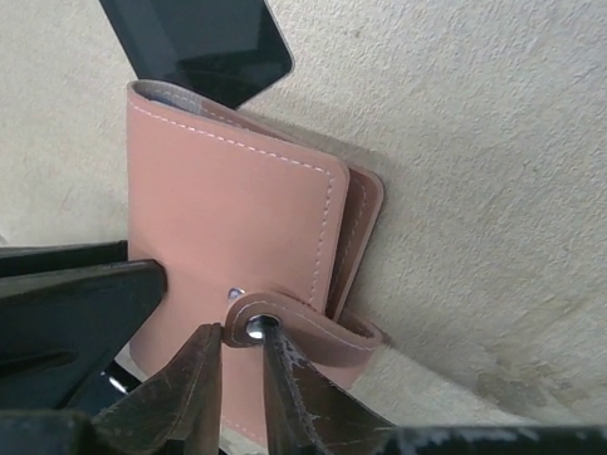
What is the distance between the camera and pixel (323, 14) in centimeters? Just the number. Answer: 13.0
I'm checking: pixel (517, 350) further than 6.4 cm from the camera? Answer: Yes
Is pixel (595, 225) farther from the camera than pixel (88, 284), or is it the other way around? Answer: pixel (88, 284)
Report the depth value at pixel (140, 113). In centimeters, please. Just the number. Answer: 14.9
distance camera pixel (509, 155)
In centimeters, please. Just the number. Answer: 12.0
Looking at this photo, what's the depth of pixel (554, 405) in centimeters? Just the number. Answer: 13.5
